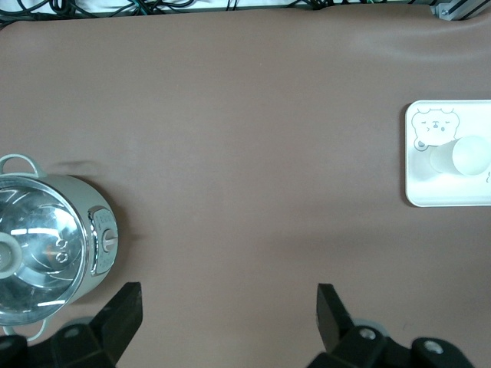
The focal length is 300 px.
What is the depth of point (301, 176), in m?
0.618
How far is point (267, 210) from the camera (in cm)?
61.7
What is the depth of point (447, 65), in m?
0.623
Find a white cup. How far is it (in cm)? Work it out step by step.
Pixel: (464, 156)
Edges: (460, 138), (460, 174)
Apparent size = 174 - 138 = 36 px
True size ≈ 6.5 cm
Depth = focal length × true size / apparent size = 300 × 6.5 / 36 = 54.2 cm
